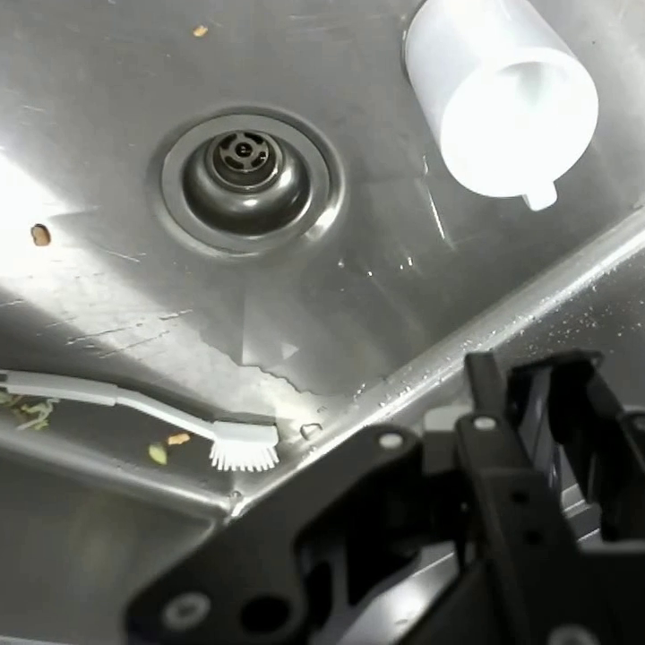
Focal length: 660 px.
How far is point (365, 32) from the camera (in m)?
0.384
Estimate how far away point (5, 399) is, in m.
0.524
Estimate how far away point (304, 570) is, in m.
0.093
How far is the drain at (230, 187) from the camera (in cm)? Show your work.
True span ≈ 11.7 cm
Endpoints: (167, 208), (331, 155)
Span in the image = sqrt((331 - 167)^2 + (208 - 155)^2) = 172 px
Distance = focal length * true span / span in the image = 660 * 11.7 / 172 = 44.9 cm
